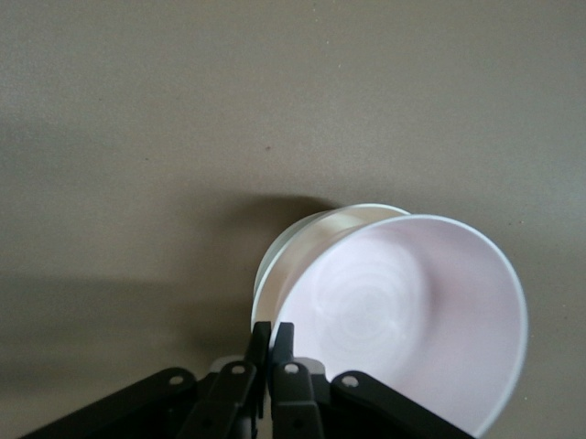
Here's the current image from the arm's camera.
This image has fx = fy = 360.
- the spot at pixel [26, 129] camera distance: 162 mm
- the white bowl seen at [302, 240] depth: 175 mm
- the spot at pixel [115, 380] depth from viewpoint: 195 mm
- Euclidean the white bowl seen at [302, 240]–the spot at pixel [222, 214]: 51 mm
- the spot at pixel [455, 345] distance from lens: 173 mm
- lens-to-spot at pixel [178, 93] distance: 180 mm
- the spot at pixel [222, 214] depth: 198 mm
